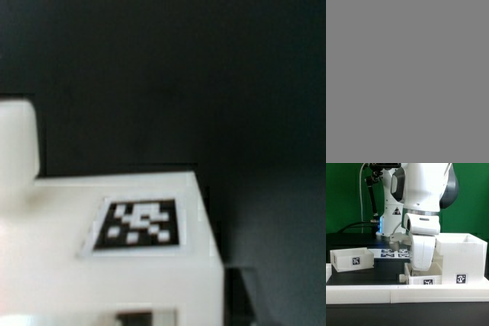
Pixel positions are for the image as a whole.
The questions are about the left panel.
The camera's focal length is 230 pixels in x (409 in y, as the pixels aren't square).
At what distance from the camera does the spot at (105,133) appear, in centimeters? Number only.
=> 8.6
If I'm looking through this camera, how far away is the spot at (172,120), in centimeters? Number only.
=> 8.5
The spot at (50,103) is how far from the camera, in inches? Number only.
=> 3.3
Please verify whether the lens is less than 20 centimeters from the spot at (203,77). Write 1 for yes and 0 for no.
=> 1
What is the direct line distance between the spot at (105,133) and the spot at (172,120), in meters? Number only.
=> 0.025
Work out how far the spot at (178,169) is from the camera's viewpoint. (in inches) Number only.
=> 3.5
